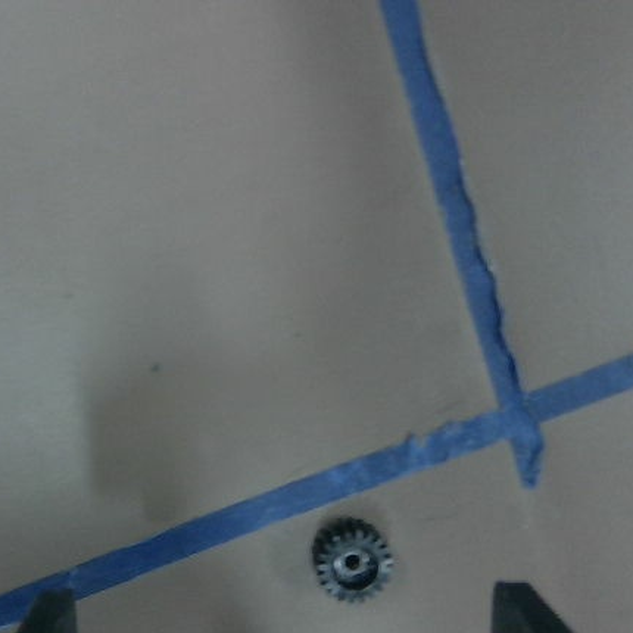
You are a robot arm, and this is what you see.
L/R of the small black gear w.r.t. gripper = right
